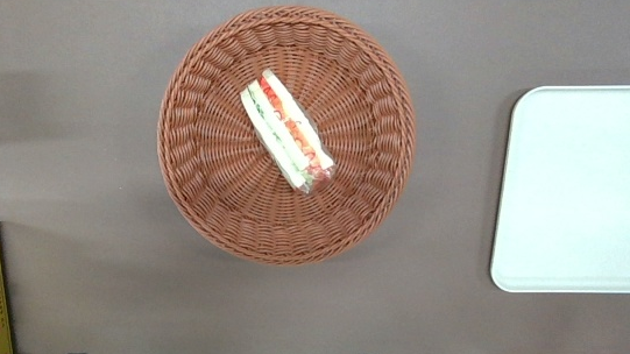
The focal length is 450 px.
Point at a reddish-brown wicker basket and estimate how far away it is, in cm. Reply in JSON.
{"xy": [227, 186], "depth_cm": 57.5}
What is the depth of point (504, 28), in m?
0.523
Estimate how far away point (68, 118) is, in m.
0.571
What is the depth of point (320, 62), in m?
0.529
